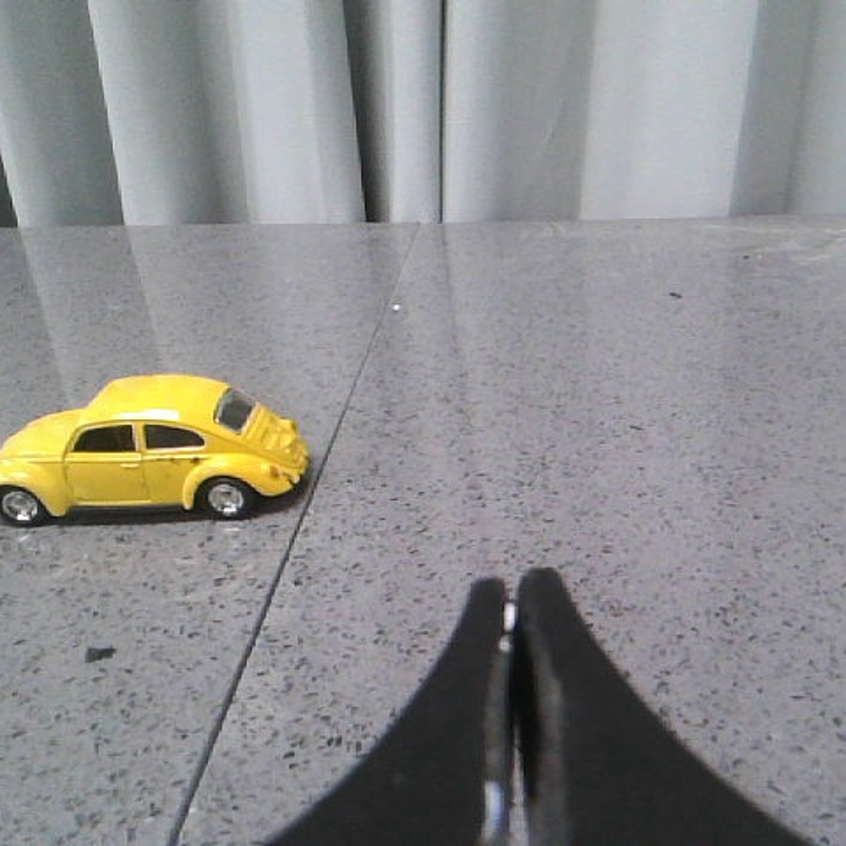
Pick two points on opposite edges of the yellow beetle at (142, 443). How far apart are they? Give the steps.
Real size ~ 4.7 cm
Edge pixels: (140, 375), (144, 505)
Apparent size = sqrt((144 - 140)**2 + (505 - 375)**2) = 130 px
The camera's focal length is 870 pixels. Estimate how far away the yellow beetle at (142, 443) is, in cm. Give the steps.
Distance = focal length * real size / apparent size = 870 * 4.7 / 130 = 31.5 cm
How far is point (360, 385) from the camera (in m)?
0.398
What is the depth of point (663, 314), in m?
0.477
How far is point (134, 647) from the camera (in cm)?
24.1
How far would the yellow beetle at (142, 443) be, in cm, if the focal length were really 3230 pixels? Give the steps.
Distance = focal length * real size / apparent size = 3230 * 4.7 / 130 = 116.8 cm
